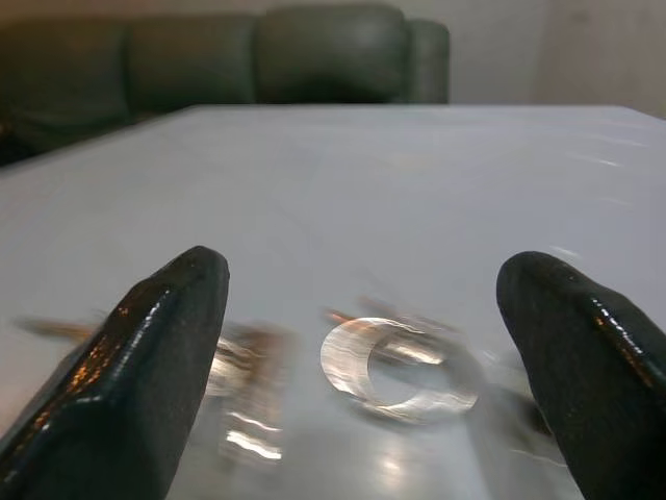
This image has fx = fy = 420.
Q: I need to know if the spot at <373, 343> is closer than 15 inches to the camera. (Y/N)
A: Y
Q: Work out how far the spot at <190, 252> is from the camera's viewpoint. Use inches.
A: The spot at <190, 252> appears at a camera distance of 3.7 inches.
Q: From this vantage point, how far off is the spot at <282, 208> (inches)?
A: Judging by eye, the spot at <282, 208> is 11.9 inches from the camera.
